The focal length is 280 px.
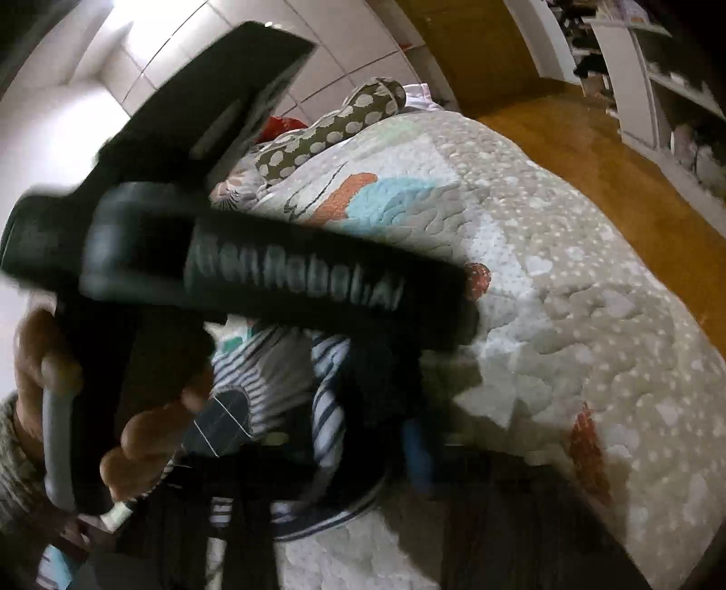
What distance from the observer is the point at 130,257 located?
0.034 meters

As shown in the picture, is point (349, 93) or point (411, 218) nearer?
point (411, 218)

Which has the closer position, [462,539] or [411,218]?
[462,539]

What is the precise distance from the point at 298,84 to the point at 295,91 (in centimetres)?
6.4

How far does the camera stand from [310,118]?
1.676 m

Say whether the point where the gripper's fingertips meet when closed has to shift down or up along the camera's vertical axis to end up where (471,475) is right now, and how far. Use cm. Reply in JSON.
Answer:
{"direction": "down", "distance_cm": 2.2}

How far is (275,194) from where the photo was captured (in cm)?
56.3

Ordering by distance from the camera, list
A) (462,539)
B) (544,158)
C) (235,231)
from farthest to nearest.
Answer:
1. (544,158)
2. (462,539)
3. (235,231)

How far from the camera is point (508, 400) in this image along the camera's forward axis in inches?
3.66

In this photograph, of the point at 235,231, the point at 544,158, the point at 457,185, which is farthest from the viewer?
the point at 544,158

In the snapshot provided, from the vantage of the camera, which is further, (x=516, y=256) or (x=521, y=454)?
(x=516, y=256)

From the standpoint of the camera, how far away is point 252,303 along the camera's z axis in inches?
1.79

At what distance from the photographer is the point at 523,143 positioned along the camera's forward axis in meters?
1.148

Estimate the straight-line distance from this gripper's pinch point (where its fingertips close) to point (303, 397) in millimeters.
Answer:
37

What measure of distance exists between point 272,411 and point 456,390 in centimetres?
10.5

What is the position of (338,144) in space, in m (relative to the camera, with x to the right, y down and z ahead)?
(-0.044, -0.376, 0.541)

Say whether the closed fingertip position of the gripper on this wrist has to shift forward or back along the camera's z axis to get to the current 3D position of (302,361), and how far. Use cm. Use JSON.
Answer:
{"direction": "forward", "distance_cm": 3.2}

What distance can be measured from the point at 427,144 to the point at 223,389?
313 millimetres

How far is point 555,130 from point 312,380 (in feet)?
6.214

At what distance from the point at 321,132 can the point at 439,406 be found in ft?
2.129

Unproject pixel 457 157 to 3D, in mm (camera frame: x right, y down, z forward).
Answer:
(93, -147, 222)

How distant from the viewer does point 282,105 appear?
5.194 feet

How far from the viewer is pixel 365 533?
3.42 inches

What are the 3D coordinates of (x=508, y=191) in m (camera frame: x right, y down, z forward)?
(0.110, -0.089, 0.169)

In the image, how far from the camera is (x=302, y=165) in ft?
1.971

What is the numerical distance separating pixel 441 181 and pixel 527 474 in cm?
21.6

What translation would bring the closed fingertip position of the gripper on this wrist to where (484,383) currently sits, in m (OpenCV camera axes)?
(0.051, -0.008, -0.026)
